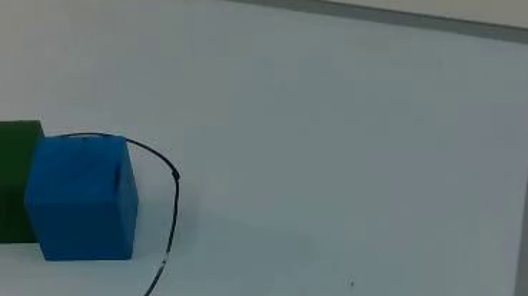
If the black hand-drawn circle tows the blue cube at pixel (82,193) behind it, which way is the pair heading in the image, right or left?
right
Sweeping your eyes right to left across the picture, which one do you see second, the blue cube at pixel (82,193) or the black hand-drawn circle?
the blue cube
